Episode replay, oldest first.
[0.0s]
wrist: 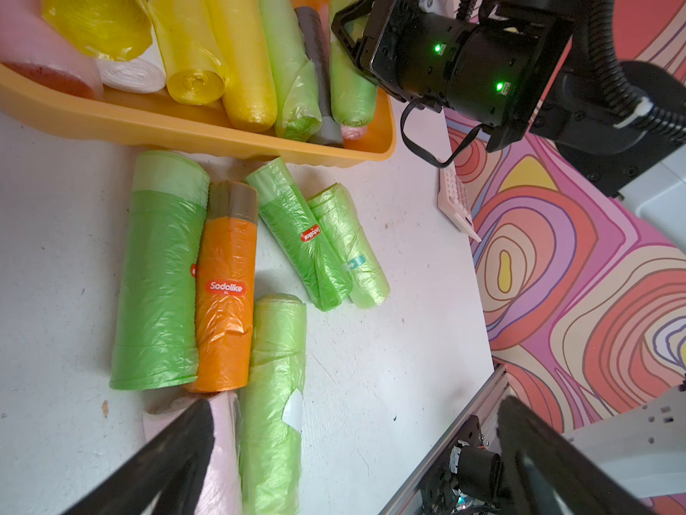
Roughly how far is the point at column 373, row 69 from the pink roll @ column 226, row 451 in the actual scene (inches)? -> 11.4 inches.
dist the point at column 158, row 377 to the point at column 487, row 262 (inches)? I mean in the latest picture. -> 27.4 inches.
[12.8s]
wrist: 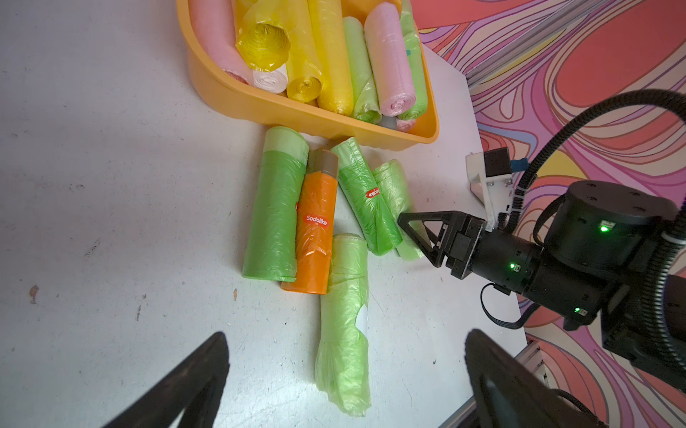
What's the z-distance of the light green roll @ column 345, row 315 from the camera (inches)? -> 9.3 inches.
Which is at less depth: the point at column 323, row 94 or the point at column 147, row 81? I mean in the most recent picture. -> The point at column 147, row 81.
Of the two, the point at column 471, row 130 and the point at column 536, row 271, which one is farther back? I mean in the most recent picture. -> The point at column 471, row 130.
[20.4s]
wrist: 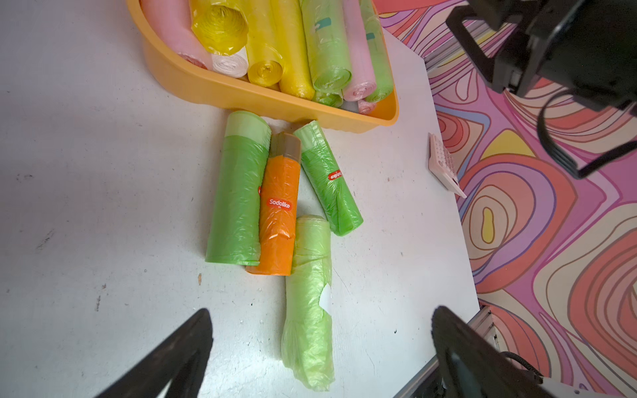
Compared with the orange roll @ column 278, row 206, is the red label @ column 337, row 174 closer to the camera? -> No.
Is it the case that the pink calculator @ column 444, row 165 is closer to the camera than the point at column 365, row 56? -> No.
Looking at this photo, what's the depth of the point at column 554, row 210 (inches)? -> 20.5 inches.
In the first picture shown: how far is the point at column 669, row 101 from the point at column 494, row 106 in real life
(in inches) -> 3.6 inches.
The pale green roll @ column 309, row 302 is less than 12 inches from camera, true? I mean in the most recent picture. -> Yes.
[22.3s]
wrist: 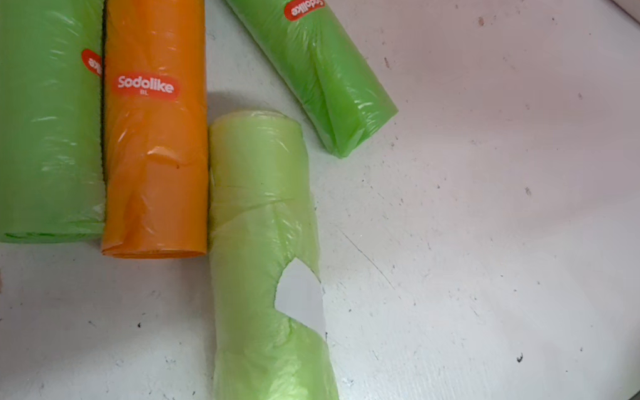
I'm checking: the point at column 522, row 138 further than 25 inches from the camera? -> No.
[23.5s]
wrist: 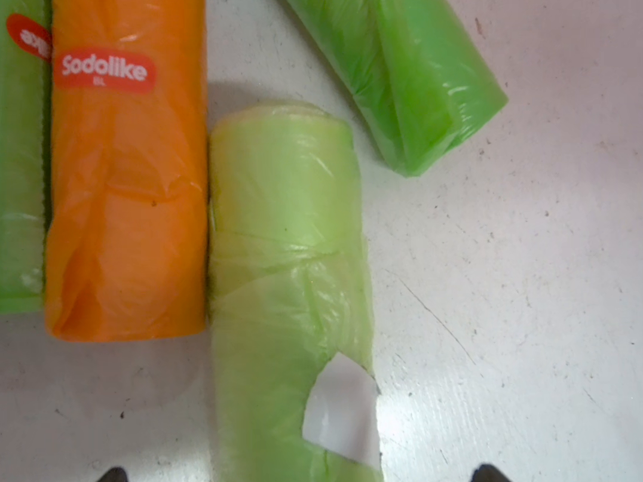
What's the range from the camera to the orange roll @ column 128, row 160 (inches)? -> 4.1 inches.
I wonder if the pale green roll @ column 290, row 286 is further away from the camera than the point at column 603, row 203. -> No.
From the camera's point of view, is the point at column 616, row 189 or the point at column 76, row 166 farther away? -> The point at column 616, row 189.
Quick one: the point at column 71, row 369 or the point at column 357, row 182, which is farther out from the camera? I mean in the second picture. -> The point at column 357, row 182.
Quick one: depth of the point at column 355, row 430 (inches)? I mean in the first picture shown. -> 13.1 inches.
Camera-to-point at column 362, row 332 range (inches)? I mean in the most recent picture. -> 4.7 inches.
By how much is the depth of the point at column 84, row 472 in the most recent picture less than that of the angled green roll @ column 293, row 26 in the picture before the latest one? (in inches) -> 3.9 inches.
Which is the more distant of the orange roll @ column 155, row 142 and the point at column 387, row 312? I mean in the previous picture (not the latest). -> The point at column 387, row 312.
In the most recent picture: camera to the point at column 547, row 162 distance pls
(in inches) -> 8.1 inches.
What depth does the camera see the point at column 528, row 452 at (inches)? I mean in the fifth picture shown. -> 7.4 inches.
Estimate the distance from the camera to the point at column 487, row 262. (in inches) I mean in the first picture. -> 27.3 inches.
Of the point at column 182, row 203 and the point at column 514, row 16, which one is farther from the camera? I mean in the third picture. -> The point at column 182, row 203.
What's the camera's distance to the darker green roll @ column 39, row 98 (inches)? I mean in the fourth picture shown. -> 6.8 inches.
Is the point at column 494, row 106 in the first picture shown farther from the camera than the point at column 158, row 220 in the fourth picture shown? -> Yes.
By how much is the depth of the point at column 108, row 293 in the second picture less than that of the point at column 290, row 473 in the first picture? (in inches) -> 1.8 inches.
